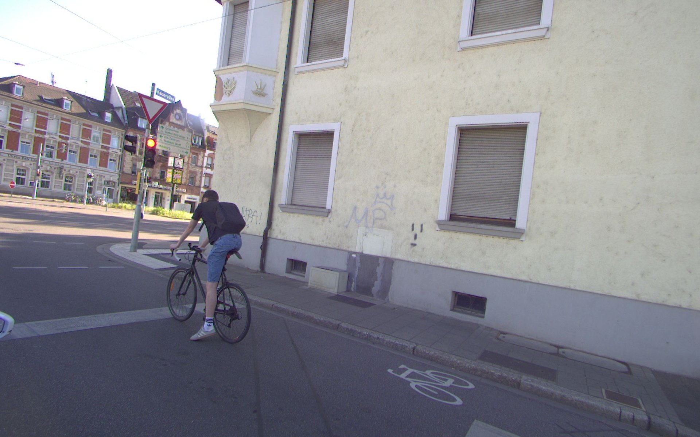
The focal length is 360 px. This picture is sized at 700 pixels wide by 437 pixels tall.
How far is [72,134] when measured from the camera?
49.1 m

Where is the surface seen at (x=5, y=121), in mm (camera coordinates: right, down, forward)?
(-41588, -12359, 43235)

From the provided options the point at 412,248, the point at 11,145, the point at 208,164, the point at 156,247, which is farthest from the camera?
the point at 208,164

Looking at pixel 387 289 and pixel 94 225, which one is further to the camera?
pixel 94 225

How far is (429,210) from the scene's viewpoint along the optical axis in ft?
22.8

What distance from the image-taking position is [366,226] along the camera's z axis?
763cm

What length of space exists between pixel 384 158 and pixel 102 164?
192 ft

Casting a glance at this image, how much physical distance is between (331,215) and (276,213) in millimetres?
1671

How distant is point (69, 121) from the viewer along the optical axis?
1911 inches

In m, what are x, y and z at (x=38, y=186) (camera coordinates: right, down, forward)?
(-40.31, -5.13, 46.38)

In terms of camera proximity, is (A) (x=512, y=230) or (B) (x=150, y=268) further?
(B) (x=150, y=268)

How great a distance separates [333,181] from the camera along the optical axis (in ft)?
26.7

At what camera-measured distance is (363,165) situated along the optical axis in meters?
7.75

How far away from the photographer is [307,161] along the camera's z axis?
8.76m

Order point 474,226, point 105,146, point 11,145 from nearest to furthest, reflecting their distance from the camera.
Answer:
point 474,226
point 11,145
point 105,146

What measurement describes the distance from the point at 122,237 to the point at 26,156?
45.8 metres

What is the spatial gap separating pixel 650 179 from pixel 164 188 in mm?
63854

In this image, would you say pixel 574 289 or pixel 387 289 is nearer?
pixel 574 289

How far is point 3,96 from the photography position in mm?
42290

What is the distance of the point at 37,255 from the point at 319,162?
6.62 metres

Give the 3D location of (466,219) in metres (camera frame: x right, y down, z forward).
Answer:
(2.16, -0.15, 6.76)

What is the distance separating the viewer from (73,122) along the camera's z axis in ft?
160

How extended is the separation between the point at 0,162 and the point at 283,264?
2116 inches
